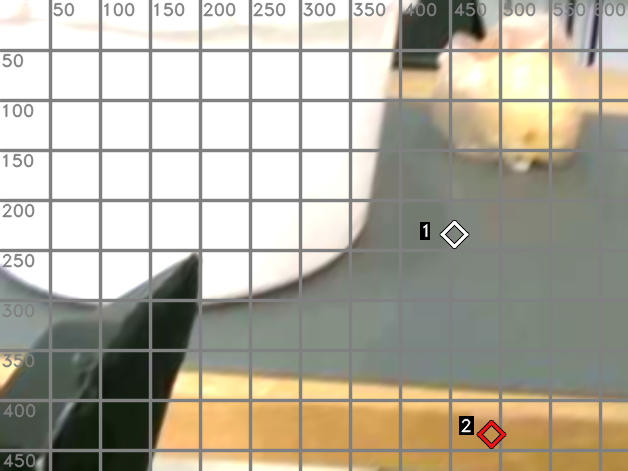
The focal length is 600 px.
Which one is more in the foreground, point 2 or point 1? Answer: Point 2.
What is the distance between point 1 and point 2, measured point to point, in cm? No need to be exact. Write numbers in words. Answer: Thirteen centimetres.
